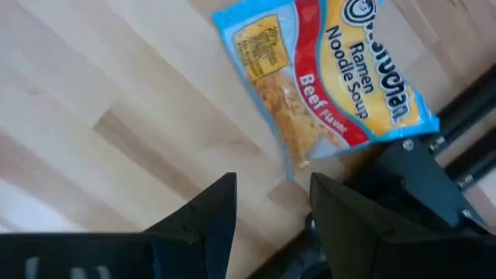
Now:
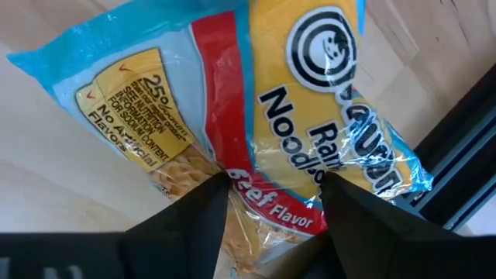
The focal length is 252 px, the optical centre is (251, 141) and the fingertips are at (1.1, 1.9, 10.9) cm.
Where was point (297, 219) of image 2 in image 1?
[336, 123]
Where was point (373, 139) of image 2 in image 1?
[390, 65]
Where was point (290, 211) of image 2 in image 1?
[333, 115]
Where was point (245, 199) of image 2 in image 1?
[307, 102]
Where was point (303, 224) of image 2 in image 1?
[340, 128]
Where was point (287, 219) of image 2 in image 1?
[330, 121]
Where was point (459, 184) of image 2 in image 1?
[466, 142]
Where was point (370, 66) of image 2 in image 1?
[401, 46]
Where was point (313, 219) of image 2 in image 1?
[347, 128]
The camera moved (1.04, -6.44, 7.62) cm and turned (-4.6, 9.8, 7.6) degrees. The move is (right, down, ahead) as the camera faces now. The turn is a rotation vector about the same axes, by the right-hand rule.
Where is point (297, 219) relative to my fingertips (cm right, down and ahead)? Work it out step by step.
Same point in image 1: (336, 123)
Lens distortion: small
With the camera's turn undone = (336, 123) rotated by (4.6, -9.8, -7.6) degrees = (287, 96)
Parallax in y = 96 - 219 = -123 px
Pixels from centre = 96 - 141 = -45 px
Depth = (focal length * move down - pixels from centre * move ahead) / parallax = (252 * (-6.44) - (-45) * 7.62) / (-123) = (-1622.88 - (-342.9)) / (-123) = -1279.98 / (-123) = 10.4 cm
Right of the camera = (x - centre x) * depth / focal length = (297 - 251) * 10.4 / 252 = 1.9 cm
Down from the camera = (y - centre y) * depth / focal length = (219 - 141) * 10.4 / 252 = 3.2 cm
Offset = (right, down, depth) - fingertips = (1.9, 3.2, 10.4) - (1.1, 1.9, 10.9) = (0.8, 1.3, -0.5) cm
Between the fingers? maybe
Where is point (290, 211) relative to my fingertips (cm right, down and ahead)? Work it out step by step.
Same point in image 1: (333, 115)
Lens distortion: small
With the camera's turn undone = (333, 115) rotated by (4.6, -9.8, -7.6) degrees = (283, 88)
Parallax in y = 88 - 211 = -123 px
Pixels from centre = 88 - 141 = -53 px
Depth = (focal length * move down - pixels from centre * move ahead) / parallax = (252 * (-6.44) - (-53) * 7.62) / (-123) = (-1622.88 - (-403.86)) / (-123) = -1219.02 / (-123) = 9.9 cm
Right of the camera = (x - centre x) * depth / focal length = (290 - 251) * 9.9 / 252 = 1.5 cm
Down from the camera = (y - centre y) * depth / focal length = (211 - 141) * 9.9 / 252 = 2.8 cm
Offset = (right, down, depth) - fingertips = (1.5, 2.8, 9.9) - (1.1, 1.9, 10.9) = (0.4, 0.9, -1.0) cm
Between the fingers? yes
